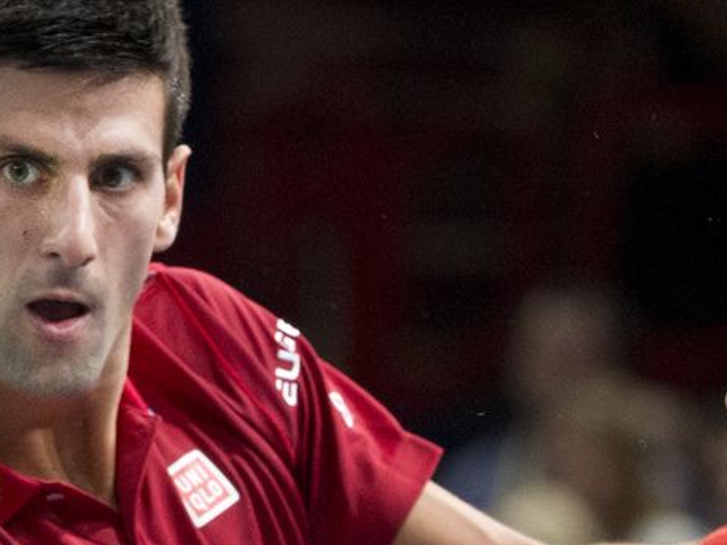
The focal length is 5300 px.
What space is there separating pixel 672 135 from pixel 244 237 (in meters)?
1.34

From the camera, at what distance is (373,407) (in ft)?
23.7

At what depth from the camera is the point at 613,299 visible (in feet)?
51.2

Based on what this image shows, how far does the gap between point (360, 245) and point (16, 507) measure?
9.90m

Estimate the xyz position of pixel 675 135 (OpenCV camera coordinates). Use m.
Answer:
(0.94, -0.41, 15.95)

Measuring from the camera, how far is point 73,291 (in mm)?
6021

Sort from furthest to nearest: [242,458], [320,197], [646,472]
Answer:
1. [320,197]
2. [646,472]
3. [242,458]

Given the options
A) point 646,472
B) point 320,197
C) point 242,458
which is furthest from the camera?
point 320,197

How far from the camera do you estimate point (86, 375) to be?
6101 mm

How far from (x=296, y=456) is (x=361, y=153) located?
30.8ft

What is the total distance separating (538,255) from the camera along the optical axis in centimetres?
1682

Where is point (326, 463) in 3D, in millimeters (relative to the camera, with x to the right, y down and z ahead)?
(-48, 251, 6976)

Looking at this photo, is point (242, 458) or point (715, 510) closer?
point (242, 458)

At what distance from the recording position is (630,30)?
17.1 meters

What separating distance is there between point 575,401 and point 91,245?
8111mm

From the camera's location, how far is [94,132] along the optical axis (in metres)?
6.05

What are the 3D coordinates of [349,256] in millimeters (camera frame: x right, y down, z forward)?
(-43, -48, 16055)

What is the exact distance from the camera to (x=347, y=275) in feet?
52.5

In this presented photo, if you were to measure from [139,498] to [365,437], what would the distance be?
2.27ft

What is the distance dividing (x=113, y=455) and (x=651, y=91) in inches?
391

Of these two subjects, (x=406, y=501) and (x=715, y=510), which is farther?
(x=715, y=510)

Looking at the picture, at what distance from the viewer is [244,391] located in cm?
686
